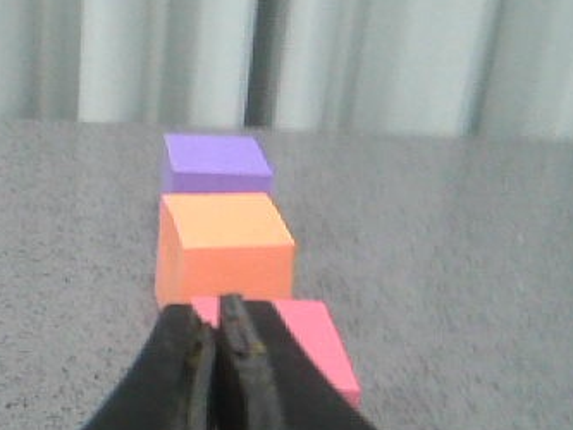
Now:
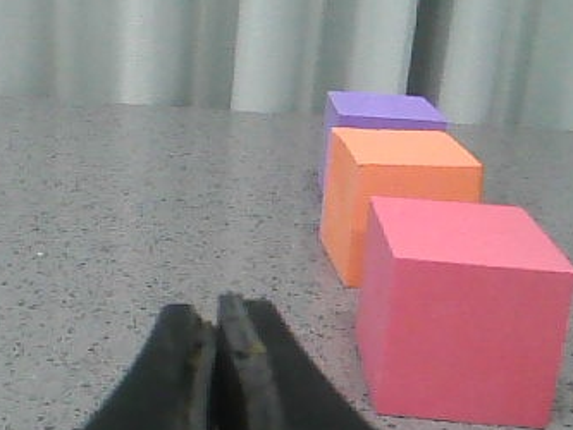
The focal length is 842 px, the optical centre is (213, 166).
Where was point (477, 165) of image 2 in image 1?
[291, 243]
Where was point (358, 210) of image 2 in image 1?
[185, 290]
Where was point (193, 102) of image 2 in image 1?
[40, 109]
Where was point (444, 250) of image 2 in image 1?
hidden
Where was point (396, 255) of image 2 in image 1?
hidden
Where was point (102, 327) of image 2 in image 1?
out of view
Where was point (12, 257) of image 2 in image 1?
out of view
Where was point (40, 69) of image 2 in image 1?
out of view
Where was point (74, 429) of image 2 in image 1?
out of view
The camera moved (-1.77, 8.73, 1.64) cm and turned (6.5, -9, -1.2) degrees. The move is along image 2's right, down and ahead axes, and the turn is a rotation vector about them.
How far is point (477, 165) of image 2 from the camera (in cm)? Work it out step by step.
Match in image 1: (291, 243)
Lens distortion: small
Corrected for the turn = (291, 243) rotated by (-6.5, 9, 1.2) degrees = (427, 348)
Parallax in y = 348 - 165 = 183 px
Pixels from centre = 348 - 166 = 182 px
Depth = (focal length × move down - pixels from centre × move ahead) / parallax = (842 × 8.73 - 182 × 1.64) / 183 = (7350.66 - 298.48) / 183 = 7052.18 / 183 = 38.5 cm
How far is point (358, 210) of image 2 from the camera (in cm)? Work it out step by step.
Match in image 1: (185, 290)
Lens distortion: small
Corrected for the turn = (185, 290) rotated by (-6.5, 9, 1.2) degrees = (315, 392)
Parallax in y = 392 - 210 = 182 px
Pixels from centre = 392 - 166 = 226 px
Depth = (focal length × move down - pixels from centre × move ahead) / parallax = (842 × 8.73 - 226 × 1.64) / 182 = (7350.66 - 370.64) / 182 = 6980.02 / 182 = 38.4 cm
